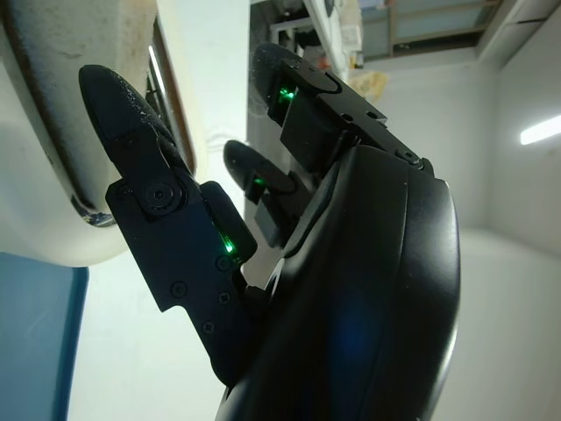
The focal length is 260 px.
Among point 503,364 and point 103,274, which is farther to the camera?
point 503,364

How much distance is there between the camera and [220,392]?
536 millimetres

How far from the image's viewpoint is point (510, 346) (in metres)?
2.765

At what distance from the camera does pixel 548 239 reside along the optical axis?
2.946 meters

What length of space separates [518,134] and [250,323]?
4840mm

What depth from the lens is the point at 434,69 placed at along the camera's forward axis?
412.9cm

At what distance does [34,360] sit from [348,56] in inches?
76.66

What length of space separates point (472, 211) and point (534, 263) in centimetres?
101.4

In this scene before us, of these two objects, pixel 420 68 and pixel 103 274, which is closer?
pixel 103 274

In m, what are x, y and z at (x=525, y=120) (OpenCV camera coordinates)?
(3.328, -1.117, 3.360)

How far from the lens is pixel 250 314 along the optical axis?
7.2cm

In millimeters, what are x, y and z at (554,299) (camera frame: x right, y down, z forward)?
(3052, 1008, 2720)

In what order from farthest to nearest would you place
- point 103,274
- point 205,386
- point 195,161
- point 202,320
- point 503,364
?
point 503,364, point 205,386, point 103,274, point 195,161, point 202,320

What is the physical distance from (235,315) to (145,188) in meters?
0.043

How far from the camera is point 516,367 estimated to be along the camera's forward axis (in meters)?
2.705

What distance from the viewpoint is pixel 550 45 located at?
300.1 centimetres

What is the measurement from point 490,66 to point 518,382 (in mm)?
4203

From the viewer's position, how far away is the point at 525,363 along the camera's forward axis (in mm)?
2689

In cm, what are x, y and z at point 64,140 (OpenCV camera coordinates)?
(-9.1, -2.9, 11.5)

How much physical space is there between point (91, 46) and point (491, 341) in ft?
13.132

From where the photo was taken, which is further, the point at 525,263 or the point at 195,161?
the point at 525,263

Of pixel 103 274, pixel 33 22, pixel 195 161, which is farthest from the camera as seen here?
pixel 103 274

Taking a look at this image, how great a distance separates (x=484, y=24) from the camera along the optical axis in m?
3.668
